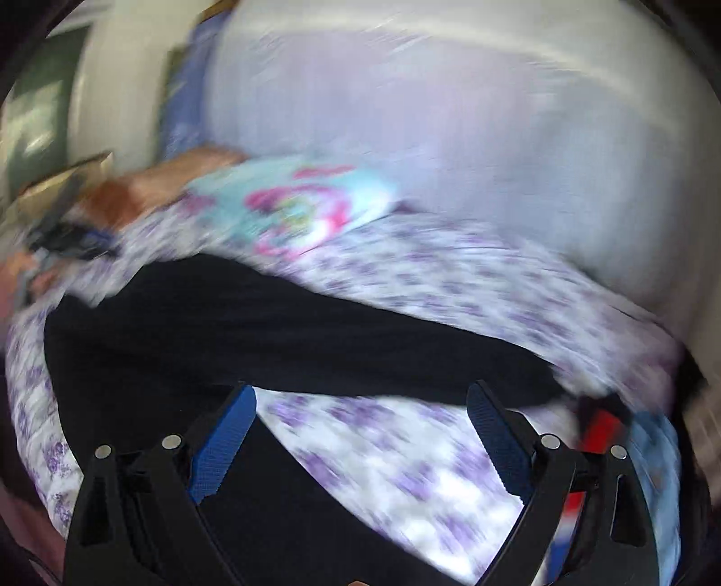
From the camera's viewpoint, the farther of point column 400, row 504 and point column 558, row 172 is point column 558, row 172.
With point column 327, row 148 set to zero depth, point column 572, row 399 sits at -41.0cm.
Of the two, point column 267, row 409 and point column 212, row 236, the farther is point column 212, row 236.
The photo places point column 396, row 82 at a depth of 57.5cm.
